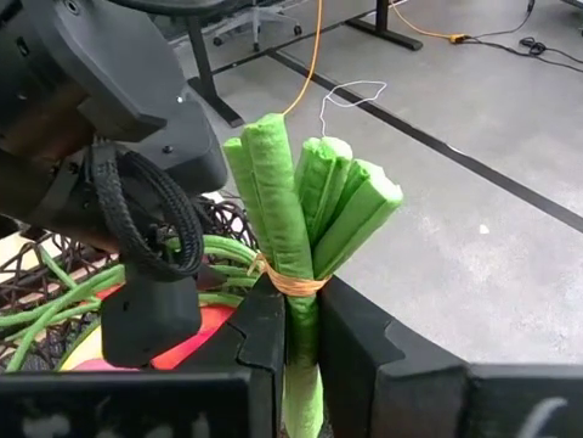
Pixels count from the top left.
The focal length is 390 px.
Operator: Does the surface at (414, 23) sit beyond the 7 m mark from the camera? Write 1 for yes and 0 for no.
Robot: 0
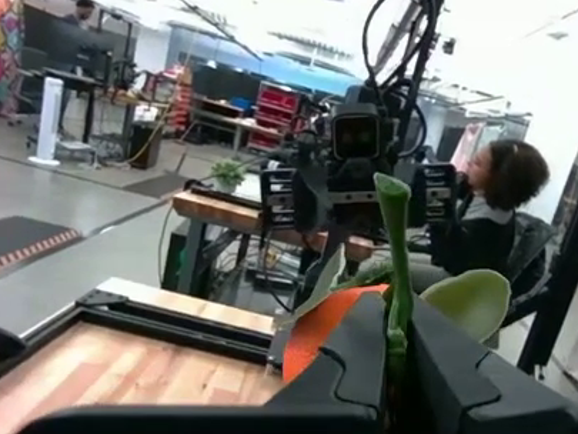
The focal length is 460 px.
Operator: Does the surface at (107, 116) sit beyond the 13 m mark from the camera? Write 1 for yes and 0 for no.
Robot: 0
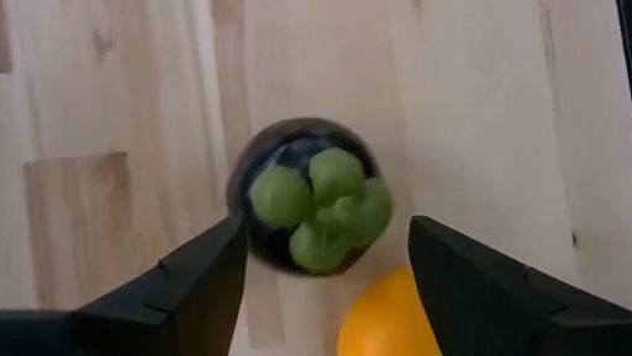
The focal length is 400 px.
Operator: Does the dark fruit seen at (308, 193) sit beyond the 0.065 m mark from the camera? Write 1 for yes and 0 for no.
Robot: 1
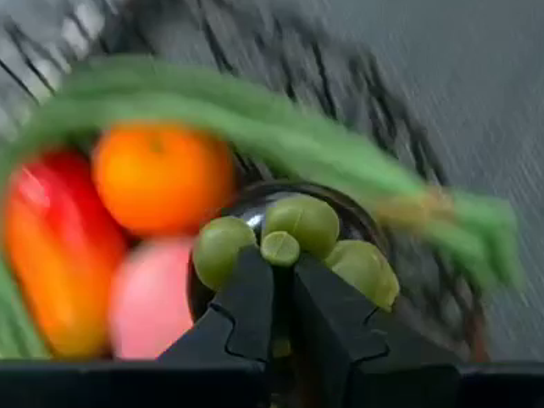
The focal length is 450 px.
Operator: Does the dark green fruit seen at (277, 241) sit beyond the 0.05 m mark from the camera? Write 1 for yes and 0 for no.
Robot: 1
